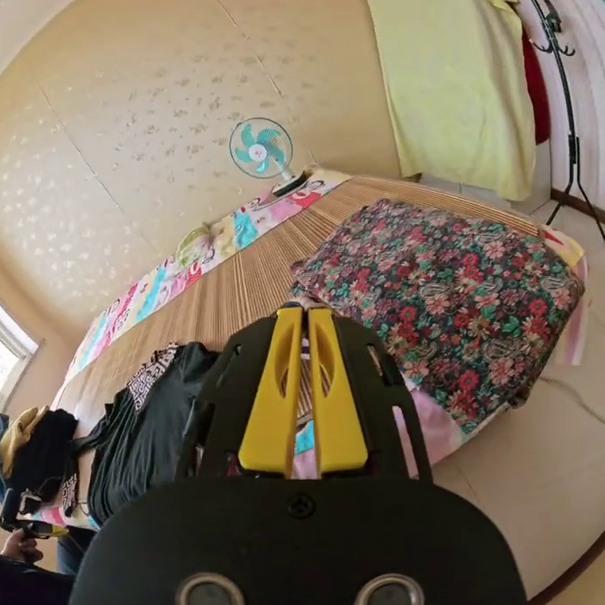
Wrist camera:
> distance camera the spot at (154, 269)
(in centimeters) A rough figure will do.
191
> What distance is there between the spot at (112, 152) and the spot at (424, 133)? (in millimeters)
2410
